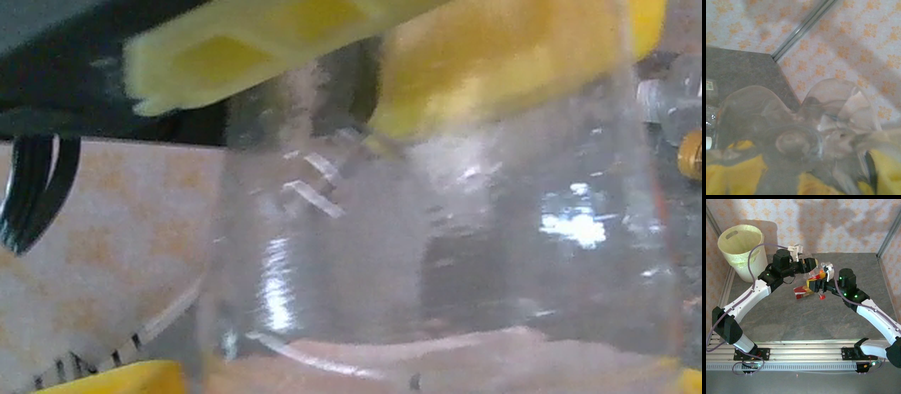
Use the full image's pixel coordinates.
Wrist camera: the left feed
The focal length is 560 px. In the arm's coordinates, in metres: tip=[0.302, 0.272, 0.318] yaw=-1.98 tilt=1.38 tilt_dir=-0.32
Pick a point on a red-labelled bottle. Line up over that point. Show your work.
Red-labelled bottle: pixel (444, 269)
Where the gripper would land: (407, 387)
Error right in the image ≈ 0.019 m
Error up in the image ≈ -0.006 m, after correcting for the viewing angle (in raw pixels, the point is above the landing spot)
Image right, in the arm's axes = (cos(yaw), sin(yaw)) = (cos(-1.98), sin(-1.98)) = (-0.398, -0.917)
Image up, in the arm's axes = (-sin(yaw), cos(yaw)) = (0.917, -0.398)
Move = error right × image right + error up × image up = 0.019 × (-0.398, -0.917) + (-0.006) × (0.917, -0.398) = (-0.013, -0.015) m
Target = tip + move = (0.302, 0.272) + (-0.013, -0.015) = (0.289, 0.257) m
Distance to move = √((-0.013)² + (-0.015)²) = 0.01985 m
Lined up already (within 0.02 m)? 0.01985 < 0.02, so yes
